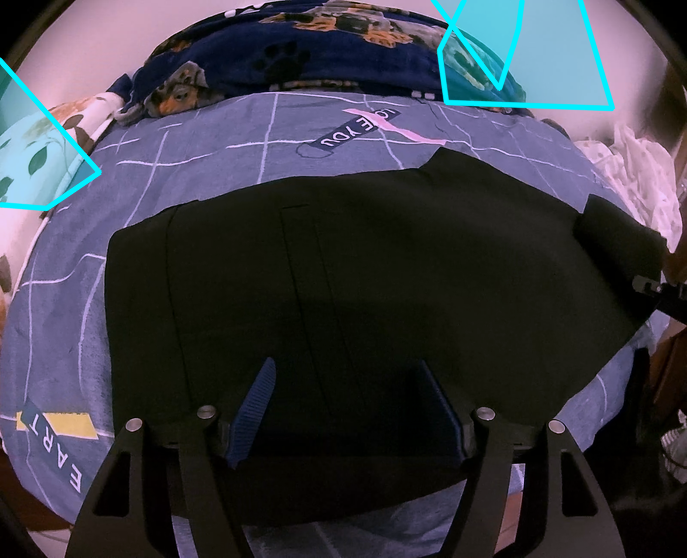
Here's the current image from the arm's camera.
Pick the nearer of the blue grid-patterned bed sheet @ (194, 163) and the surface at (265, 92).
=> It looks like the blue grid-patterned bed sheet @ (194, 163) is nearer.
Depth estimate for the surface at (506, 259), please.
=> Looks like 15.5 centimetres.
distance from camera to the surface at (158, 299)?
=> The depth is 11.0 centimetres.
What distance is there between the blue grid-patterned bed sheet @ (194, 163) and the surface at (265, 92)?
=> They're about 15.4 centimetres apart.
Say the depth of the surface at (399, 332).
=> Approximately 12.2 centimetres.
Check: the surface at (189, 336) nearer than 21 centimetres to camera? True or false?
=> True
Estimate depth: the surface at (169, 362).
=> Around 10.0 centimetres.
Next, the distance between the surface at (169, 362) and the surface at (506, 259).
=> Close to 20.6 centimetres.
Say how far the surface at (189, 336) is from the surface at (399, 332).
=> Estimated: 10.0 centimetres.
